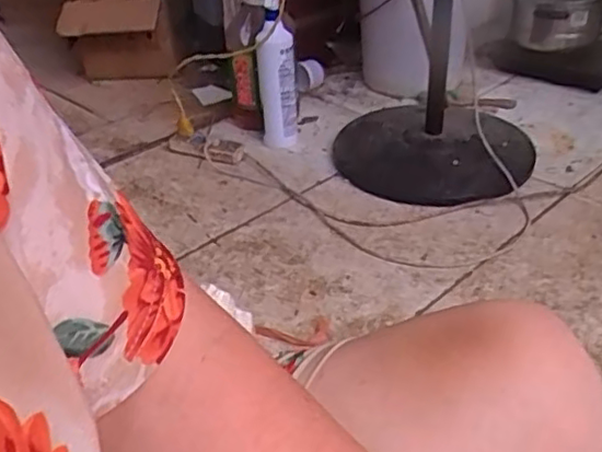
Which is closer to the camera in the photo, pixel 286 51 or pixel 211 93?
pixel 286 51

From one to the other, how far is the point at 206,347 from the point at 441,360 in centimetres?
11.8

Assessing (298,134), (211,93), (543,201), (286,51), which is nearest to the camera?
(543,201)

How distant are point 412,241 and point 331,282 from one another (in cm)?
18.9

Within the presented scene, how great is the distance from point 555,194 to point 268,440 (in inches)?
48.14

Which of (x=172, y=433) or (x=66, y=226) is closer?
(x=66, y=226)

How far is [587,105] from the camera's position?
1690mm

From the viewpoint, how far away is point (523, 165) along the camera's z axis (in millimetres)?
1403

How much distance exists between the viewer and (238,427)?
242mm

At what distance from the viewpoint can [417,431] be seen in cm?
29.5

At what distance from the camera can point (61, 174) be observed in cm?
21.0

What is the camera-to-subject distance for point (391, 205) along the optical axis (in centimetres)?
133.9

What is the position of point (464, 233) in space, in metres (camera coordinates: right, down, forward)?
(0.311, 0.015, 1.251)

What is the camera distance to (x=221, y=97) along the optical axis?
6.115 ft

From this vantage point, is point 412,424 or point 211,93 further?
point 211,93

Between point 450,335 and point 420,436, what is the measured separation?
5.2 cm

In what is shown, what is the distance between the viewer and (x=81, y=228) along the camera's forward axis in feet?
0.699

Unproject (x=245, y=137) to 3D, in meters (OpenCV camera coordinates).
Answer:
(-0.140, -0.226, 1.691)

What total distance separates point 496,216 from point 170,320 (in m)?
1.123

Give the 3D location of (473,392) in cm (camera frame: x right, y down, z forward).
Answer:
(7.7, 7.5, 29.5)

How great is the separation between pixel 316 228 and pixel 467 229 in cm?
29.1

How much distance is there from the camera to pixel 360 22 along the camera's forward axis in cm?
182.1

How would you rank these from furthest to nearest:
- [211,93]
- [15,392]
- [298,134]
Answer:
[211,93], [298,134], [15,392]
